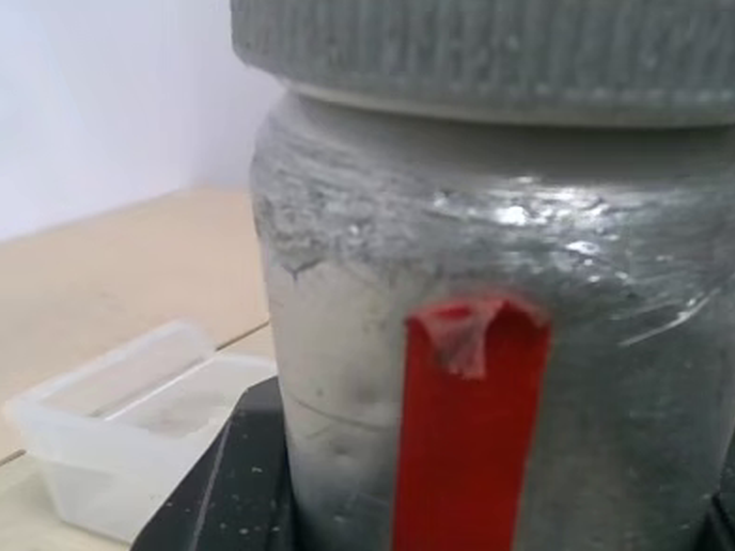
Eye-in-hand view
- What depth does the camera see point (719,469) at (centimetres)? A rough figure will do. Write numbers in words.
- six centimetres
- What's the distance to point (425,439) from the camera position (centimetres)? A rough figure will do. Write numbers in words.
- six centimetres
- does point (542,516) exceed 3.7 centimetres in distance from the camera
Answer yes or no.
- yes
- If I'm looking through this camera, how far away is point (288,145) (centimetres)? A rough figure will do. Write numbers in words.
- six centimetres
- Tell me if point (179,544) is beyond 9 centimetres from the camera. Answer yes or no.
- no
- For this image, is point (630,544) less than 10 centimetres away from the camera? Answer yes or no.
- yes
